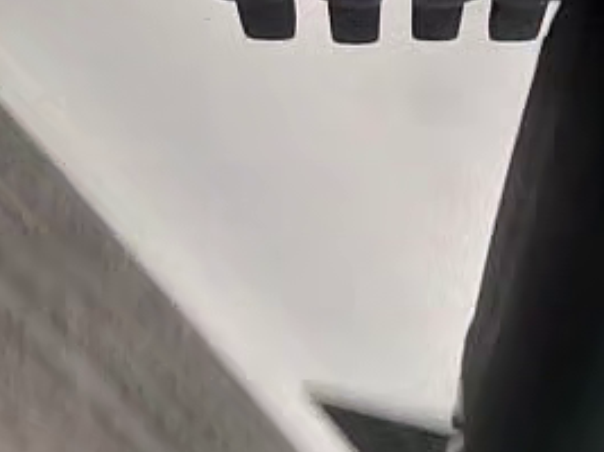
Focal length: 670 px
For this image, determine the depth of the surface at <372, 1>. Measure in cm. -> ~13.5 cm.
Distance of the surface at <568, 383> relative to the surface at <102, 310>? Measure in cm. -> ~67.4 cm.
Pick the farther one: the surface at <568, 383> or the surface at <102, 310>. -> The surface at <102, 310>.
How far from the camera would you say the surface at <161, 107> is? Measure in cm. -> ~44.4 cm.
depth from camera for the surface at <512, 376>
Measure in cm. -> ~6.2 cm.
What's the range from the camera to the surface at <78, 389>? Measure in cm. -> ~68.0 cm.
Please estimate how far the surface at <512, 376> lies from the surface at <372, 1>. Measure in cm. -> ~9.5 cm.
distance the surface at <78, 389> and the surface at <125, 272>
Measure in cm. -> ~11.5 cm.
